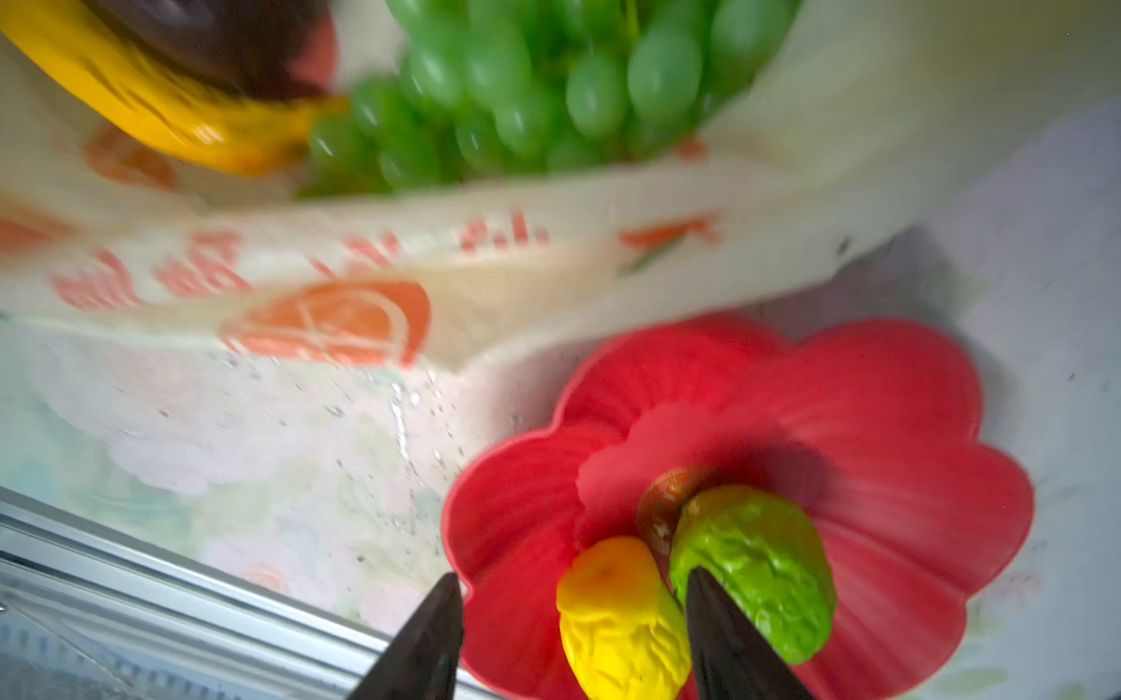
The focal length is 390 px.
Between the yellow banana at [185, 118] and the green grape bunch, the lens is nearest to the green grape bunch.
